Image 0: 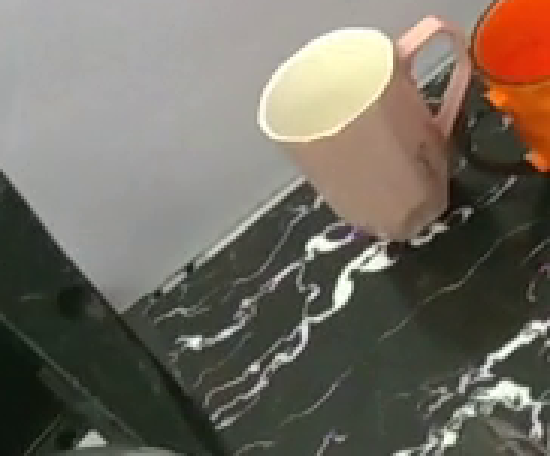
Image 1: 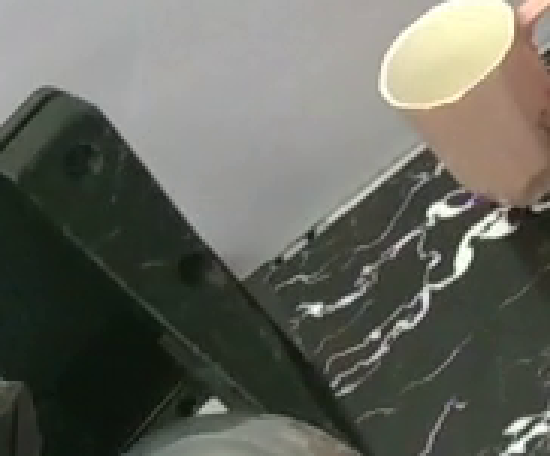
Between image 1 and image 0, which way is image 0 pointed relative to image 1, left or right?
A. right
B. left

A. right

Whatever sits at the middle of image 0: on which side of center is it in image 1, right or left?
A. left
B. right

B. right

